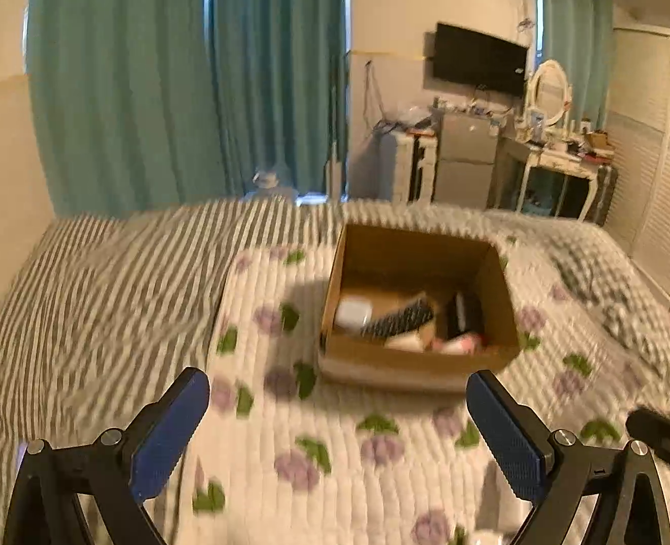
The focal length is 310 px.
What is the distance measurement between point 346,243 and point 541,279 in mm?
324

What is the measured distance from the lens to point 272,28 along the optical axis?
161.5 centimetres

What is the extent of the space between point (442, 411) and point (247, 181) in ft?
7.377

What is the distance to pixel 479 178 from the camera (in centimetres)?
182.9

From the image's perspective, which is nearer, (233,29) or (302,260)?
(302,260)

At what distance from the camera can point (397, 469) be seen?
0.886 ft

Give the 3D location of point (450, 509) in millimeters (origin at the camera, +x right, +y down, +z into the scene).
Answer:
(116, 235, 230)

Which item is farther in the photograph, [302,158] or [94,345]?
[302,158]

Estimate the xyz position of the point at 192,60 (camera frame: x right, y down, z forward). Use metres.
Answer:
(-0.838, -1.254, 1.386)

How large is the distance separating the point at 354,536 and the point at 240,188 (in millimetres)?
2359

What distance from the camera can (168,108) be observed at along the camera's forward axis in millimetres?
1240

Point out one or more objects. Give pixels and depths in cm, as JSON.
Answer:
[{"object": "dressing table", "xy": [552, 163], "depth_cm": 163.6}, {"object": "checked bedspread", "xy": [95, 290], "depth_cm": 35.1}, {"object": "brown cardboard box", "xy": [420, 371], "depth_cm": 31.1}]

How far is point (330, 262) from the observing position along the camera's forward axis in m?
0.514

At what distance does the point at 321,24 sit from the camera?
5.285 feet

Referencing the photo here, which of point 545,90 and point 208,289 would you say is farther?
point 545,90

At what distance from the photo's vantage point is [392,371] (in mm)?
318

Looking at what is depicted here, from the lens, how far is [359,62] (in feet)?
5.789

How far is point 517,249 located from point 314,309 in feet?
1.223
